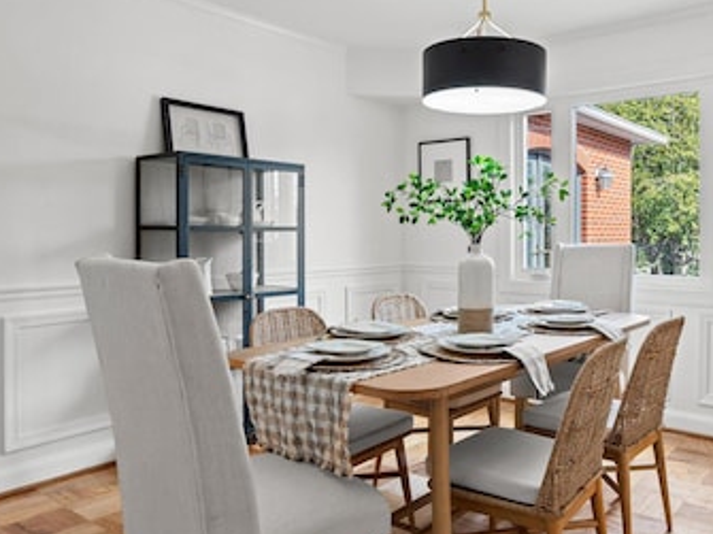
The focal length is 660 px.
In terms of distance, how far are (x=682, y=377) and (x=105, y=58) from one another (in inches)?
142

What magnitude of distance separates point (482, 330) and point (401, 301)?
88cm

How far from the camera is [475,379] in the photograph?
1753 mm

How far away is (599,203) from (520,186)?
57 centimetres

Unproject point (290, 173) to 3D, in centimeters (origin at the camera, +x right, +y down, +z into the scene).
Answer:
(-39, -59, 416)

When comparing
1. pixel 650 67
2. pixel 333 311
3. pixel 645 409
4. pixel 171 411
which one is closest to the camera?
pixel 171 411

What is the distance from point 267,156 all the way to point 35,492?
2.16 m

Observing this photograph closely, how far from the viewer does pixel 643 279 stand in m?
3.83

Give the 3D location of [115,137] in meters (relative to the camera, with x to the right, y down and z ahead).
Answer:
(-1.21, -0.67, 3.56)

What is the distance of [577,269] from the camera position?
10.6ft

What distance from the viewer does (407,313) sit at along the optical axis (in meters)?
3.19

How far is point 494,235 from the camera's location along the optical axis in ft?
15.0

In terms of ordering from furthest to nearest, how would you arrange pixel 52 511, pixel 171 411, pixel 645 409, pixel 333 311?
pixel 333 311 > pixel 52 511 > pixel 645 409 > pixel 171 411

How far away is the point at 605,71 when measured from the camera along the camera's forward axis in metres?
3.89

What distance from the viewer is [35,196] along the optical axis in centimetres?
330

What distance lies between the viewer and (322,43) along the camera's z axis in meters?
4.55

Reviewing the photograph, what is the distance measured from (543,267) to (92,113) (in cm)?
290

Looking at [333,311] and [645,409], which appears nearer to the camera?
[645,409]

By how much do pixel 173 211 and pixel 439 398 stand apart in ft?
8.13

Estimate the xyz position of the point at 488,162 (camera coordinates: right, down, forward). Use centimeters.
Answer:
(48, -38, 231)

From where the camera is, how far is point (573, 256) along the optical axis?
3.25m

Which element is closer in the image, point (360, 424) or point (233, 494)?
point (233, 494)

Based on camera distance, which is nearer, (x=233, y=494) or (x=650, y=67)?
(x=233, y=494)
